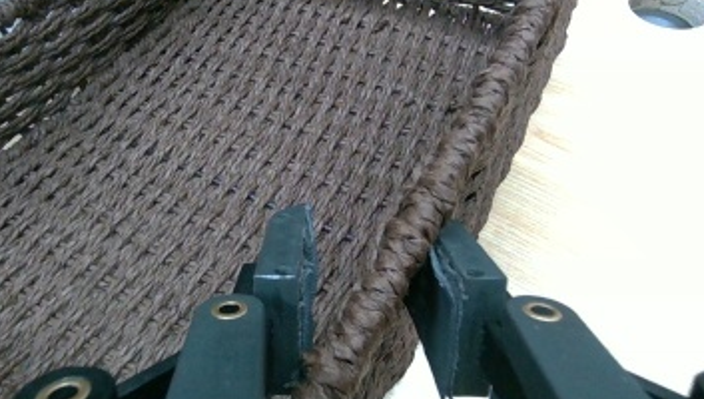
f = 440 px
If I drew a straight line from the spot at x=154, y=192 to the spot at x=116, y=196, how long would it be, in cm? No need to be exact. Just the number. 2
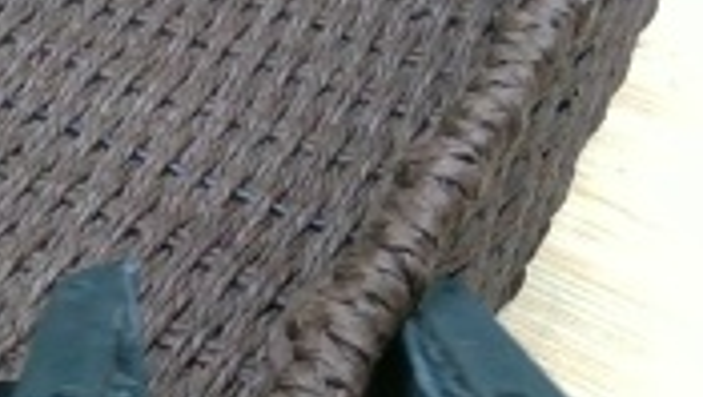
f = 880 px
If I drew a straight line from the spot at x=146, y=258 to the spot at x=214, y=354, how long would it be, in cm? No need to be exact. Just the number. 3
